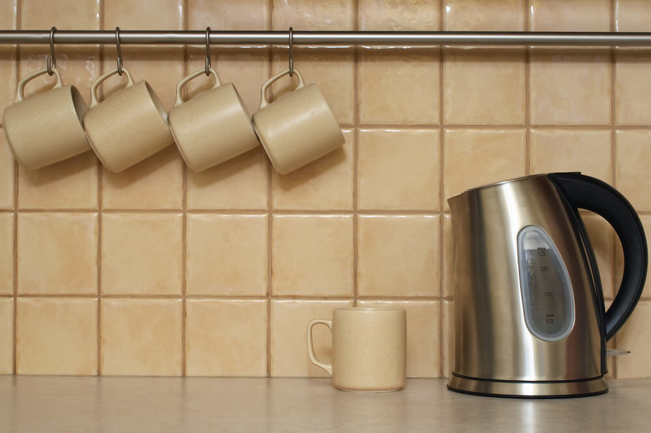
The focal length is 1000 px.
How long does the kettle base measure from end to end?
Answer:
roughly 17 centimetres
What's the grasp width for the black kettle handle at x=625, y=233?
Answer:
roughly 3 centimetres
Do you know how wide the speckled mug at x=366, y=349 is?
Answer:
roughly 10 centimetres
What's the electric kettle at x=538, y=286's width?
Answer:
roughly 20 centimetres
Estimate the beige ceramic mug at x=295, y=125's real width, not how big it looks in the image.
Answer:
roughly 9 centimetres
